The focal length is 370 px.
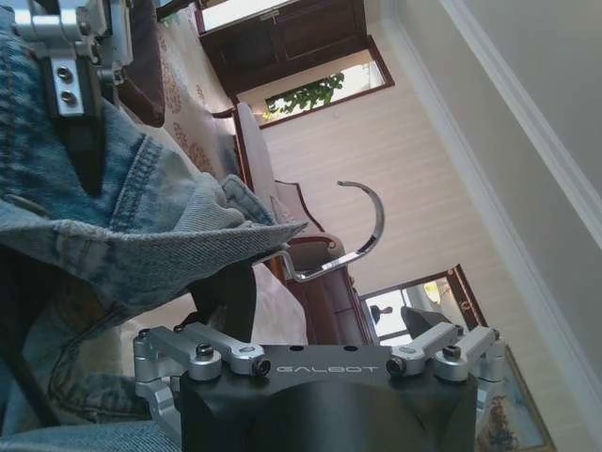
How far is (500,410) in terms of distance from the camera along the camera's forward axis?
301.4 cm

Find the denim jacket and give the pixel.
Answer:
[102, 226]
